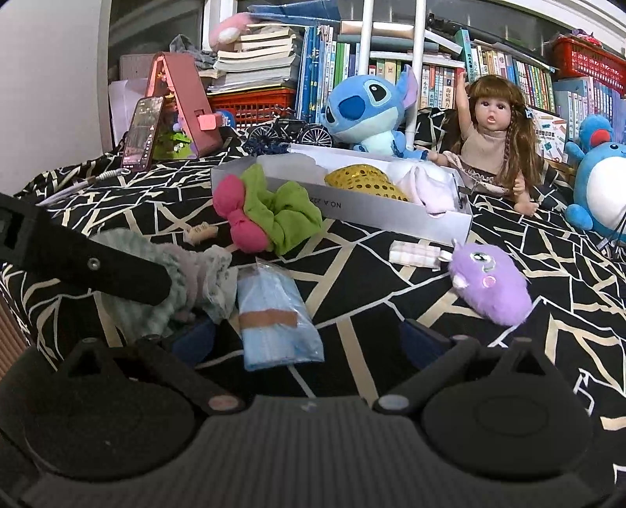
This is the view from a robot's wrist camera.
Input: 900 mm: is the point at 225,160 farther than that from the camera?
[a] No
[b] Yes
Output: a
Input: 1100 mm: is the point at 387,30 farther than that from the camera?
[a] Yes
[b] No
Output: b
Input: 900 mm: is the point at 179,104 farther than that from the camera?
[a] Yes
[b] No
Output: b
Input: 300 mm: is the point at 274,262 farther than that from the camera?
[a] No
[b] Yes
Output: a
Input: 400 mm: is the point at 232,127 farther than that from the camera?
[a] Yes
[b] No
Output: a
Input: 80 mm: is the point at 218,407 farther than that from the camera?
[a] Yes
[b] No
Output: b
